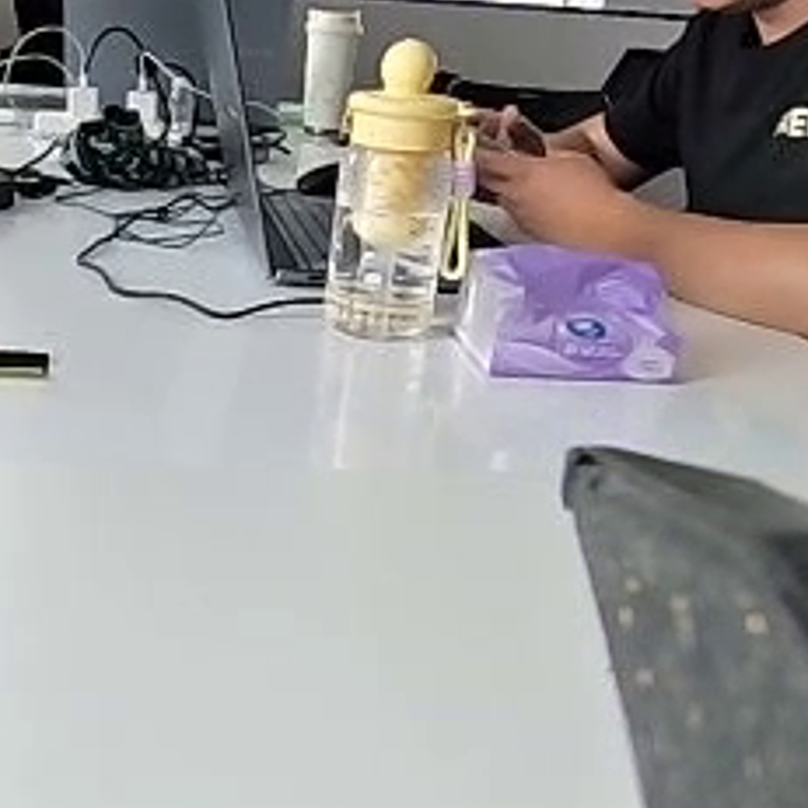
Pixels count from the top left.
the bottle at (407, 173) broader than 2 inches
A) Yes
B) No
A
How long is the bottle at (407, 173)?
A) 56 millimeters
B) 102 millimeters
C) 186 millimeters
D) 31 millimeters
C
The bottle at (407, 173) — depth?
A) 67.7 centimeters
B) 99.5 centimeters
A
